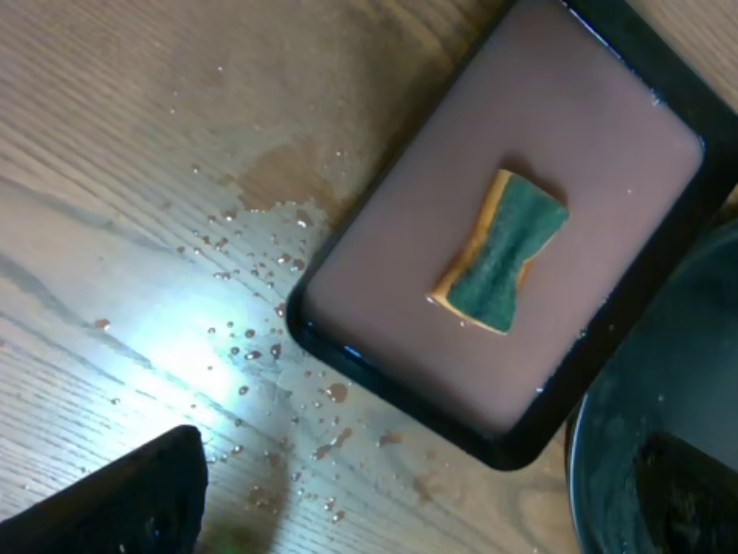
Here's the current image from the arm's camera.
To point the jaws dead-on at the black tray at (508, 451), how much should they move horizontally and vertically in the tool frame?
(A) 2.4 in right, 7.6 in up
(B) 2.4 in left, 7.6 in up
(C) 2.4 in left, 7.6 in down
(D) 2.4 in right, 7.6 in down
(D)
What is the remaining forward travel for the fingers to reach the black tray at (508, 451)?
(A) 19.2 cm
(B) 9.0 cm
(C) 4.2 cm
(A)
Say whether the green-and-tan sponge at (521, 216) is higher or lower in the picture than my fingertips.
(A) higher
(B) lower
(A)
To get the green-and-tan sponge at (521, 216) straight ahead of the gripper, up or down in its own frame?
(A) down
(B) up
(A)
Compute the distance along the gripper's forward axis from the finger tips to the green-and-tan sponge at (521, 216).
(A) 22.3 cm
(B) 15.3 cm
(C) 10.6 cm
(A)
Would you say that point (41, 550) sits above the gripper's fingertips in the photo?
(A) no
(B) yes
(A)
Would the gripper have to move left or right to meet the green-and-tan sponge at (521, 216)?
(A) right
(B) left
(A)
